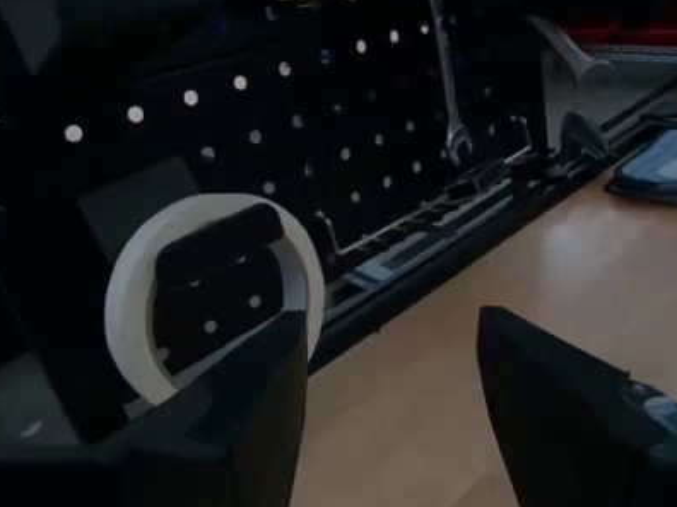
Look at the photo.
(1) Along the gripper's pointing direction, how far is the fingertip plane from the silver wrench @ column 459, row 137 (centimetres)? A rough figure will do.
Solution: 33cm
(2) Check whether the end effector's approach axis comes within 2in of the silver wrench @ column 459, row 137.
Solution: no
